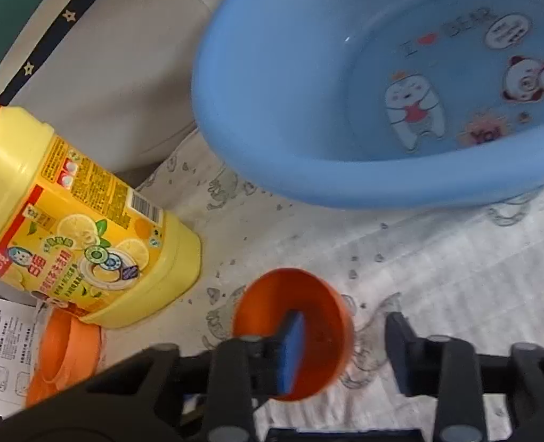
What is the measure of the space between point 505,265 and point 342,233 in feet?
0.318

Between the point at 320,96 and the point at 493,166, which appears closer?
the point at 493,166

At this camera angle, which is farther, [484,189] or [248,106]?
[248,106]

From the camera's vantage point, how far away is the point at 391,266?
201 mm

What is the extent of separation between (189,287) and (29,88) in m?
0.295

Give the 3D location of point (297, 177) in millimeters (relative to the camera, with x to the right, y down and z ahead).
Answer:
(9, -15, 136)

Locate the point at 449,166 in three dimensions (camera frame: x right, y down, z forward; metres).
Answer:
(0.050, -0.016, 0.104)

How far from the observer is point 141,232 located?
275 mm

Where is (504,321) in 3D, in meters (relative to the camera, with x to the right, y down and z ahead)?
(0.102, 0.046, 0.151)

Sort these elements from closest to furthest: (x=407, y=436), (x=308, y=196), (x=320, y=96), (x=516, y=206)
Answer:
(x=407, y=436) → (x=308, y=196) → (x=516, y=206) → (x=320, y=96)

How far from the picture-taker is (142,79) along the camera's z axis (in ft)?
1.093

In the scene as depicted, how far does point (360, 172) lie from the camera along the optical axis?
121 mm

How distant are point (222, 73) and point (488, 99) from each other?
15.7cm

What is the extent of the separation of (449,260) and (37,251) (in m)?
0.267

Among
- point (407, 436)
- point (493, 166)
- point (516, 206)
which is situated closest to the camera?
point (407, 436)

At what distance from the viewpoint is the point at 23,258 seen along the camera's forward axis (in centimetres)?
25.3

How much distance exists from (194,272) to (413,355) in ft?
0.765

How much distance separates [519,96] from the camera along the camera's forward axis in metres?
0.190

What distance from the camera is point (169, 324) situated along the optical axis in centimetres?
30.0

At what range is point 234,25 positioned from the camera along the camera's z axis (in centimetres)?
23.5

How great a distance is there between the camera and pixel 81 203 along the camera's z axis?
9.44 inches

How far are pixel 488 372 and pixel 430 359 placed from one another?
1.6 centimetres

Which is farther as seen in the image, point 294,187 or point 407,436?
point 294,187
